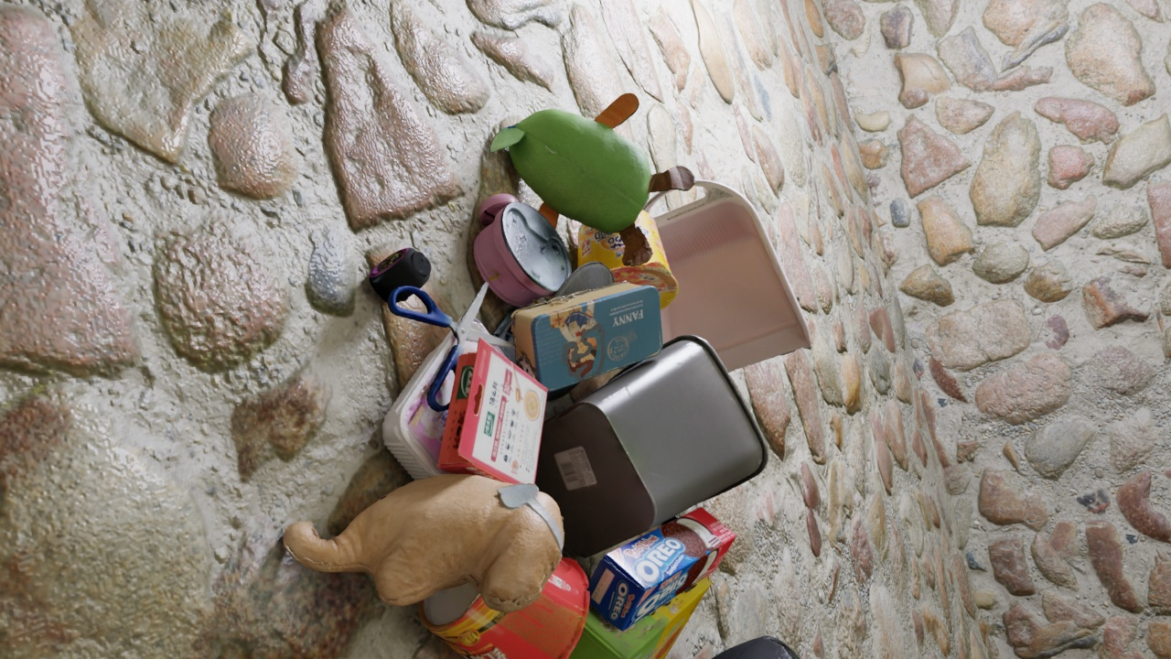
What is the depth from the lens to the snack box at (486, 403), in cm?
78.9
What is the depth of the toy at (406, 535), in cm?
70.2
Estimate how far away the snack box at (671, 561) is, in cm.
87.3
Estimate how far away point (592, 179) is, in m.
1.01
